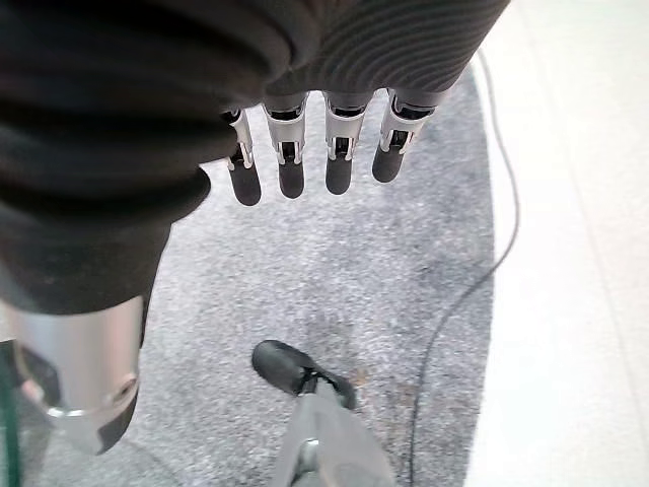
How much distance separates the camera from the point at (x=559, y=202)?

680 mm

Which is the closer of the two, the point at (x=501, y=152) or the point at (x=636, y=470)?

The point at (x=636, y=470)

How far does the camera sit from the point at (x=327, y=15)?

63 mm

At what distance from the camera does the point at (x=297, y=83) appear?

98 mm

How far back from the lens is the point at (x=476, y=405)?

569 mm

